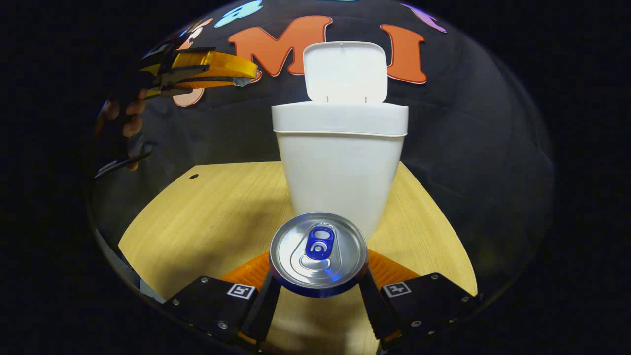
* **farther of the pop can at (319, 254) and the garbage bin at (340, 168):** The garbage bin
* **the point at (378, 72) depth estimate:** 24.2 cm
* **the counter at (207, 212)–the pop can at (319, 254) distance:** 40.8 cm
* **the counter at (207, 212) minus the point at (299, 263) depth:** 26.7 cm
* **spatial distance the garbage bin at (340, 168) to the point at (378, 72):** 26.7 cm
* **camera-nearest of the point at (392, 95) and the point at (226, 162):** The point at (392, 95)
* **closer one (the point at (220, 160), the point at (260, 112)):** The point at (260, 112)
